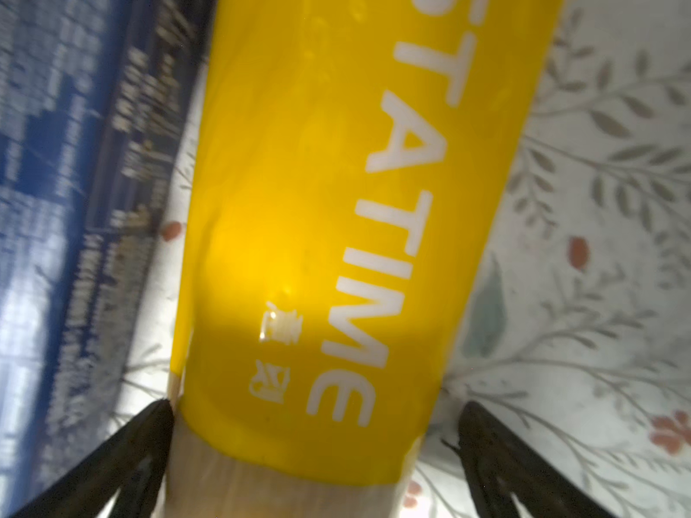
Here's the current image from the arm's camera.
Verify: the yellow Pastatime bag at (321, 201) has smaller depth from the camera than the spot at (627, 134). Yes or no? Yes
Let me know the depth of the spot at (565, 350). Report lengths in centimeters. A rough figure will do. Around 10 cm
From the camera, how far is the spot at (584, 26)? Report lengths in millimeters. Around 86 mm
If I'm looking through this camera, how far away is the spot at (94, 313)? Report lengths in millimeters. Around 74 mm
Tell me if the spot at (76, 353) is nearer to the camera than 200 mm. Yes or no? Yes
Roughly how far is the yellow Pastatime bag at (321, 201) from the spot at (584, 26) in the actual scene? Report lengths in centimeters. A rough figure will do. Around 9 cm
